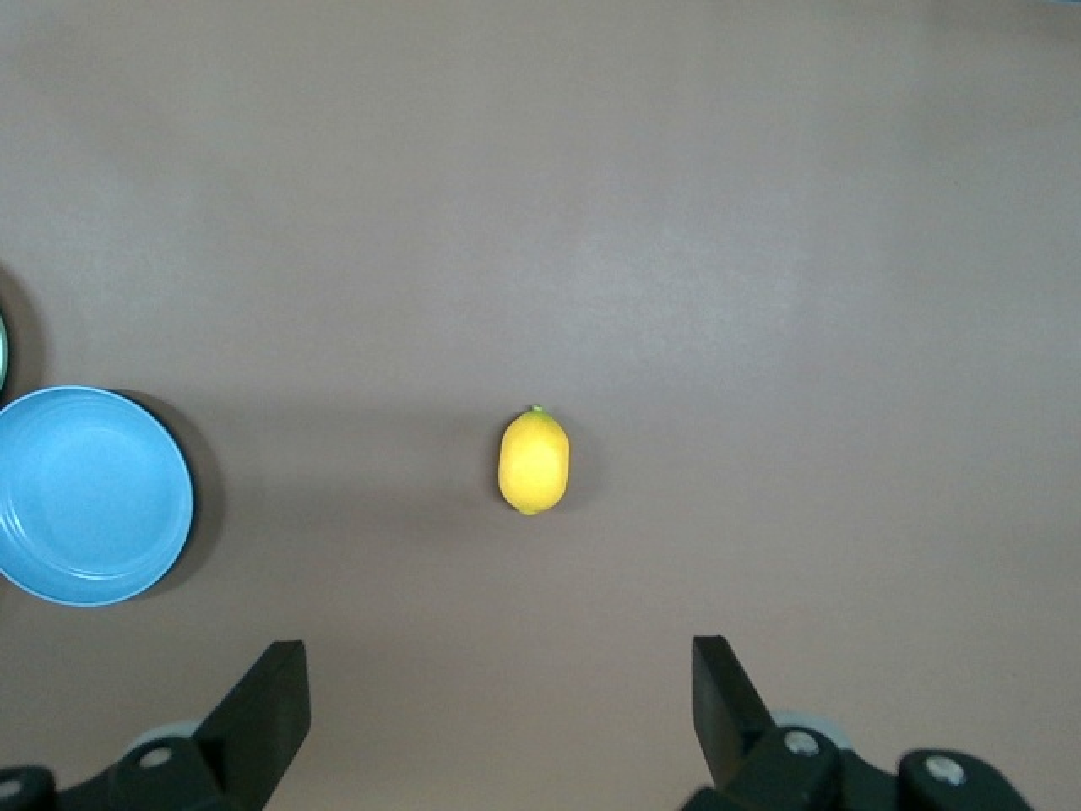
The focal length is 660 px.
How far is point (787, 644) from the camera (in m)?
0.615
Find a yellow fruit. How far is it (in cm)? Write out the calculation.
Position in the image: (534, 451)
Edges: (533, 406), (533, 514)
Apparent size = 514 − 406 = 108 px
Actual size ≈ 9.2 cm
Depth = focal length × actual size ÷ apparent size = 660 × 9.2 ÷ 108 = 56.2 cm
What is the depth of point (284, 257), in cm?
57.8
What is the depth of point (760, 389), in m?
0.592
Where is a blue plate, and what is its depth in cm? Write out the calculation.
Position in the image: (95, 480)
Edges: (96, 389), (96, 605)
Apparent size = 605 − 389 = 216 px
Actual size ≈ 19.4 cm
Depth = focal length × actual size ÷ apparent size = 660 × 19.4 ÷ 216 = 59.3 cm
